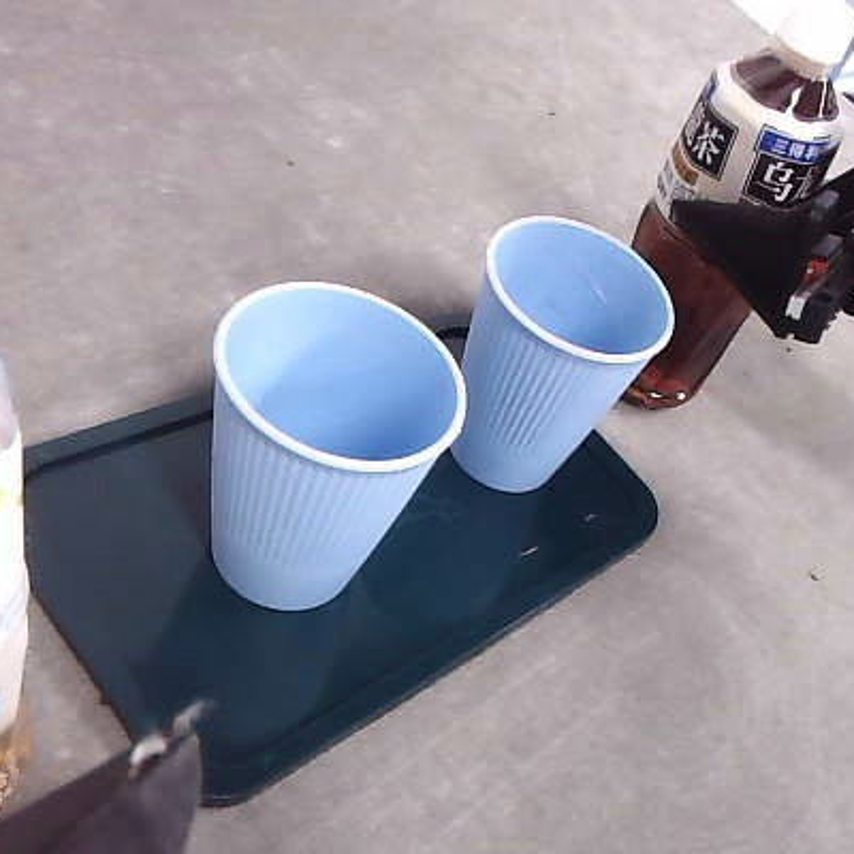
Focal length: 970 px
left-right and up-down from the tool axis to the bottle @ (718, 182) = Right 7.3 centimeters and up 5.8 centimeters.
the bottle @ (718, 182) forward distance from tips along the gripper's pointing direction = 35.8 centimeters.
